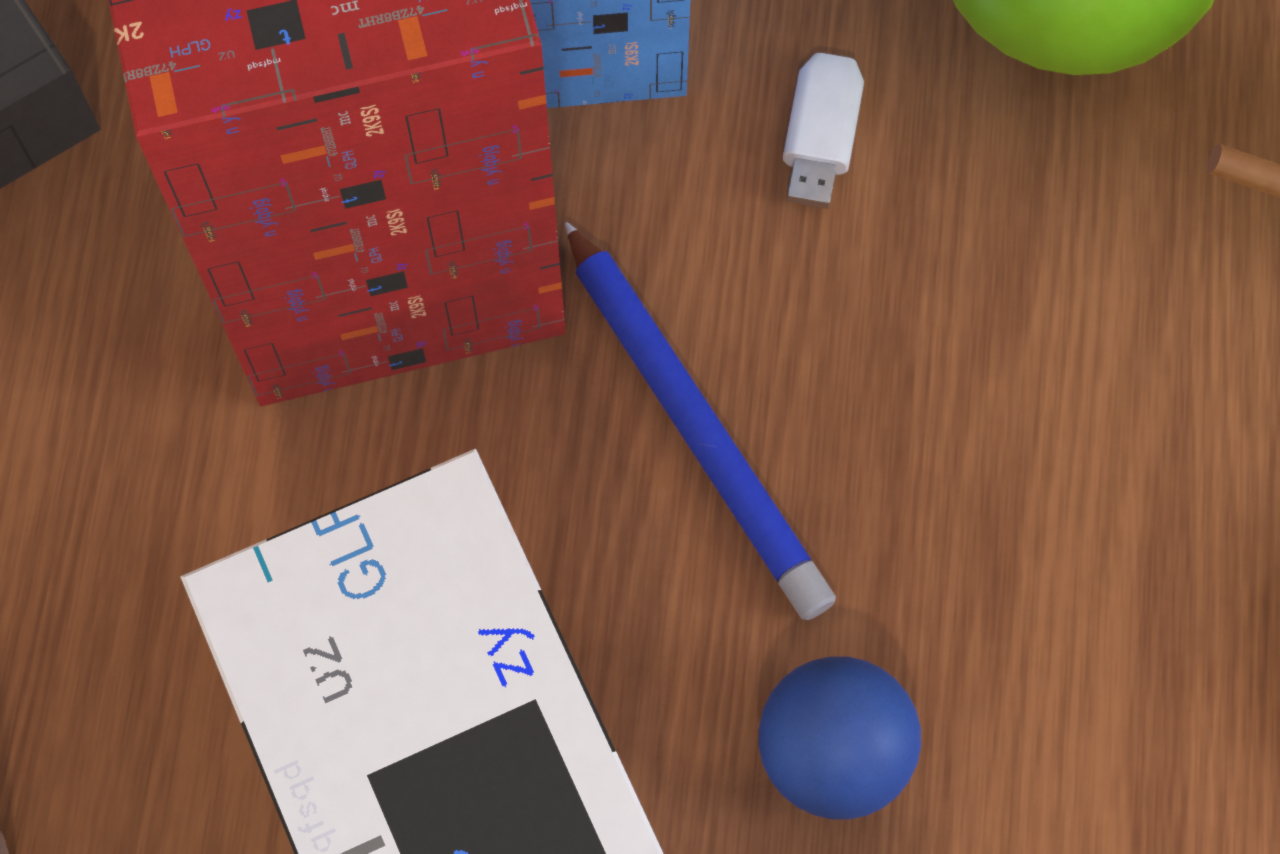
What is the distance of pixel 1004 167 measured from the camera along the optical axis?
65.8 cm

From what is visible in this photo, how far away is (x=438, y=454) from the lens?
630mm

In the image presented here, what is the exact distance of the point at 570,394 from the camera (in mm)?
635

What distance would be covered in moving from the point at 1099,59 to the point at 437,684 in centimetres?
28.3

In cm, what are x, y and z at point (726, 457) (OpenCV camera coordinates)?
(2.3, 0.8, 61.8)

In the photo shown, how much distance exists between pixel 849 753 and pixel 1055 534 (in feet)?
0.323

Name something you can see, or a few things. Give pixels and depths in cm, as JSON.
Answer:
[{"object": "box", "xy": [352, 177], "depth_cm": 51.9}, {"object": "pen", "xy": [701, 429], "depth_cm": 62.1}]

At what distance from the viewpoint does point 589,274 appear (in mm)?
637

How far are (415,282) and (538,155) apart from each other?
0.065 meters

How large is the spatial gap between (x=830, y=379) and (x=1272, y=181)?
0.826 ft

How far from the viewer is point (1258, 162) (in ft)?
1.287

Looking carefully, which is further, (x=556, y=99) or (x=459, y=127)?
(x=556, y=99)

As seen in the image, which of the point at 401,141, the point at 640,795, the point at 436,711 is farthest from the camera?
the point at 640,795

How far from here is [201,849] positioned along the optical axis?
59.5cm

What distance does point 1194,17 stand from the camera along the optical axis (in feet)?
2.055

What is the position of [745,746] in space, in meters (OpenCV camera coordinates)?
(0.027, 0.083, 0.603)

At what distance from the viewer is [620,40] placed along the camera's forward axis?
630 millimetres

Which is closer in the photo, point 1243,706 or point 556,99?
point 1243,706
